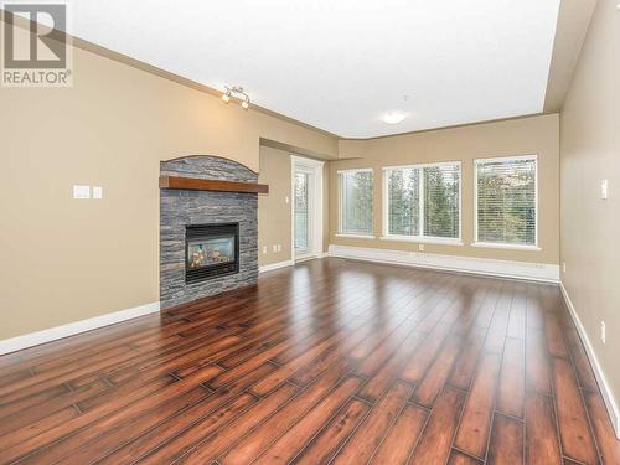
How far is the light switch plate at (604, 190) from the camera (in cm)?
222.3
